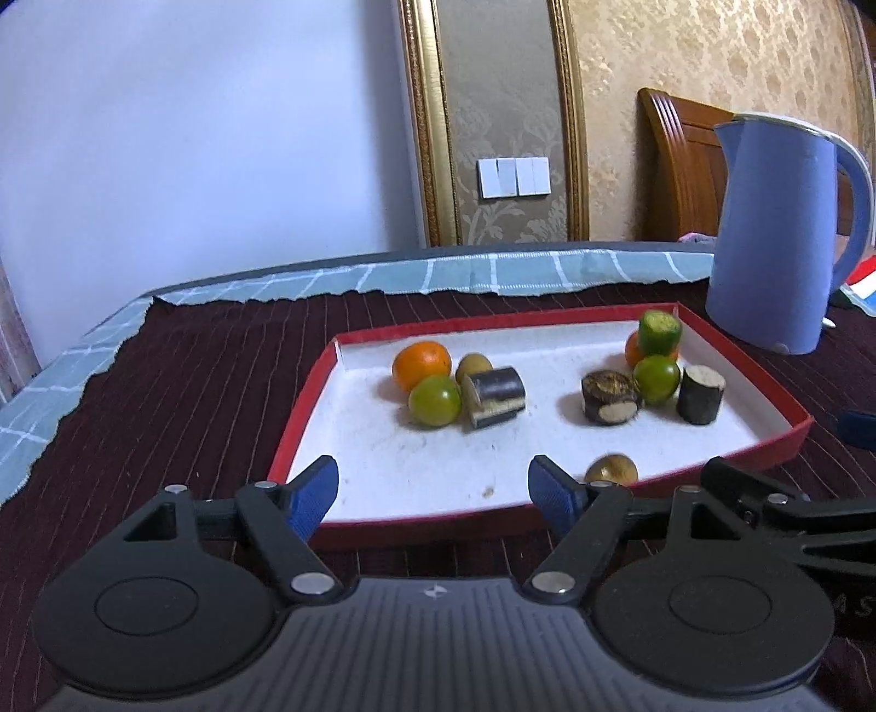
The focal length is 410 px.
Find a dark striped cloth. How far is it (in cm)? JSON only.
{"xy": [192, 404], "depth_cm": 32.8}
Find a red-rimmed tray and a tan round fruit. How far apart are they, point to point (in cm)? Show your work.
Red-rimmed tray: at (411, 483), depth: about 22.9 cm
Tan round fruit: at (472, 364), depth: about 28.5 cm
Offset across the image: about 7.9 cm
Depth offset = 28.5 - 22.9 = 5.6 cm
Straight-line distance = sqrt(offset across the image^2 + depth offset^2) = sqrt(7.9^2 + 5.6^2) = 9.7 cm
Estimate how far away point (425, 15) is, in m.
0.626
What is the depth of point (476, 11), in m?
0.656
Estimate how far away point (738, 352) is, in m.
0.254
